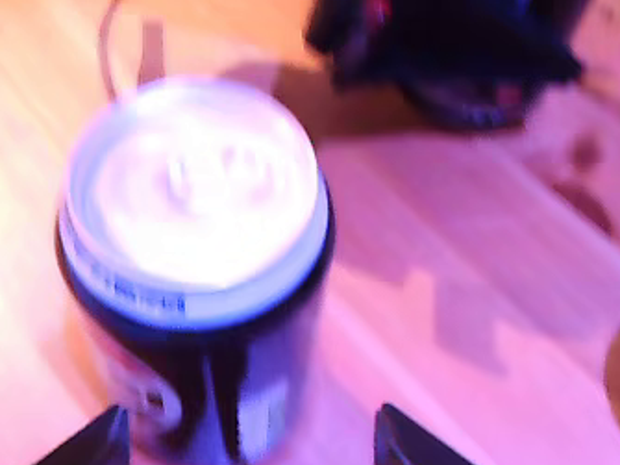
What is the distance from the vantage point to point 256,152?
184mm

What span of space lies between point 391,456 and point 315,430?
154mm

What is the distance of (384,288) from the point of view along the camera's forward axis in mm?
297

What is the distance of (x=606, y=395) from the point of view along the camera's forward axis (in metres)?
0.281

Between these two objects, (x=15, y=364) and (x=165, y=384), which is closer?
(x=165, y=384)

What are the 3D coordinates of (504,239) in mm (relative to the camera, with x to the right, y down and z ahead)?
(70, 3, 311)

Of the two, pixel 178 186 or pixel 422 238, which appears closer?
pixel 178 186

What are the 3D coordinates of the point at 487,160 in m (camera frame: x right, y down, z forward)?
(0.068, -0.028, 0.331)

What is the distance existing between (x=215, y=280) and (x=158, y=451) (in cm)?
9.7

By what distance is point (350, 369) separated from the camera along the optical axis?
0.916 feet

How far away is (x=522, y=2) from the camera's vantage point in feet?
0.932

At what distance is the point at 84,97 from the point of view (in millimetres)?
337

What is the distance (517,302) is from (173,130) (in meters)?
0.159

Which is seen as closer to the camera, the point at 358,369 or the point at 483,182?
the point at 358,369

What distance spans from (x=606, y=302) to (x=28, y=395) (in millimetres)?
199

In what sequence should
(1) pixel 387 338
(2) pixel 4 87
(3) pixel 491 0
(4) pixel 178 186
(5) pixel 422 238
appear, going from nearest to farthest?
(4) pixel 178 186 → (3) pixel 491 0 → (1) pixel 387 338 → (5) pixel 422 238 → (2) pixel 4 87

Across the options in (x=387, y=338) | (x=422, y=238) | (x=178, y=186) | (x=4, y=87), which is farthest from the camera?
(x=4, y=87)

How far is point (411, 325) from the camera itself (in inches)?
11.41

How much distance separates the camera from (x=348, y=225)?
0.310m

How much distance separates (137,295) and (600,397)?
0.175 m

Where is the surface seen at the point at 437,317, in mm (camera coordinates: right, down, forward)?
(44, 29, 292)

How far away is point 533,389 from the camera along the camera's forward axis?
11.03 inches

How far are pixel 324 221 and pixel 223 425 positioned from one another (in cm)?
6.5
